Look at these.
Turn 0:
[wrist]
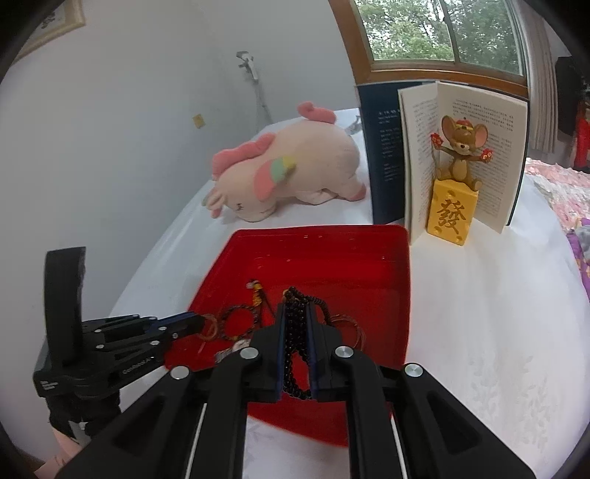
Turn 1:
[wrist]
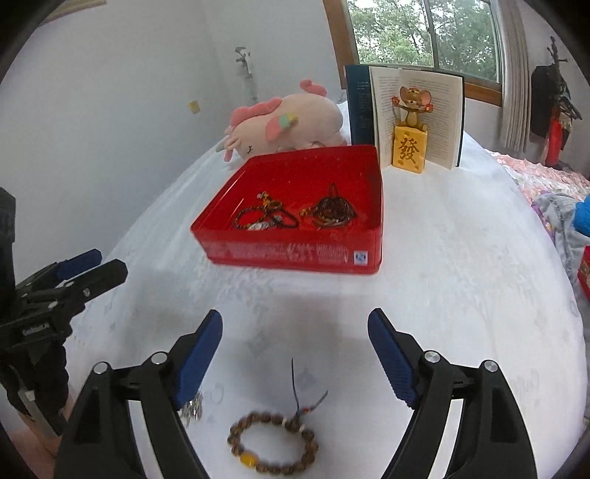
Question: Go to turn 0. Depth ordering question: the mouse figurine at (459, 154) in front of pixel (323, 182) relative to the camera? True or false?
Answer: True.

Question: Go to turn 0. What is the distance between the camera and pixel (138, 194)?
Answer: I'd estimate 999 millimeters.

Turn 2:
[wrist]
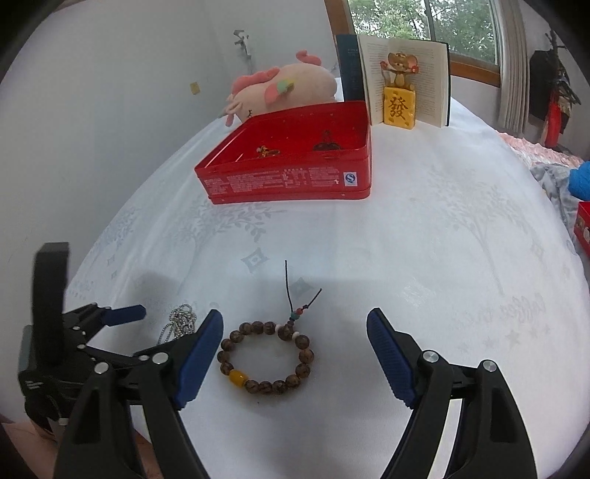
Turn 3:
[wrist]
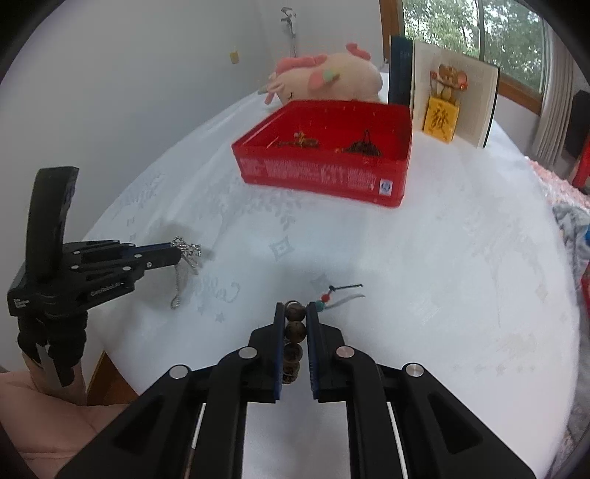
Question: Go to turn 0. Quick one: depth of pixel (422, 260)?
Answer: Roughly 275 millimeters from the viewpoint.

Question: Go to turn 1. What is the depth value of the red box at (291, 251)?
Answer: Somewhere near 260 millimeters.

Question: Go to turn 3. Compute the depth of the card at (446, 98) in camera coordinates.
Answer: Its depth is about 307 millimeters.

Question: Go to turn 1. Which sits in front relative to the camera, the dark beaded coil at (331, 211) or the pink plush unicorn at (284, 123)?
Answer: The dark beaded coil is closer.

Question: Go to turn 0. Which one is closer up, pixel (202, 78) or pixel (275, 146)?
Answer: Closer: pixel (275, 146)

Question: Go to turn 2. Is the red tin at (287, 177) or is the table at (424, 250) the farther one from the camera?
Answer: The red tin is farther.

